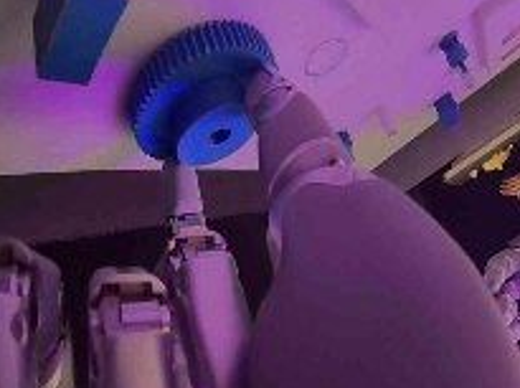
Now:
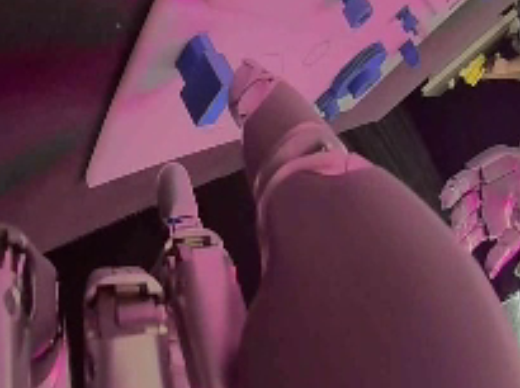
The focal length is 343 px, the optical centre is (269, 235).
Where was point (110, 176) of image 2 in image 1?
out of view
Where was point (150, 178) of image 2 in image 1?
[78, 196]
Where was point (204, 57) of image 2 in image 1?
out of view
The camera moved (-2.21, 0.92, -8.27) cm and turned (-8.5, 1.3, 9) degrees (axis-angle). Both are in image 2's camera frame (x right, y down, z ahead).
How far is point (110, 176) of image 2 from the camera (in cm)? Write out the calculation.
Match in image 1: out of view, so can't triangulate
Estimated depth ≈ 18.6 cm
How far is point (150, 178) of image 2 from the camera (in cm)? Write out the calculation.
Match in image 1: (78, 196)
Lens distortion: too large to triangulate
Estimated depth ≈ 24.6 cm
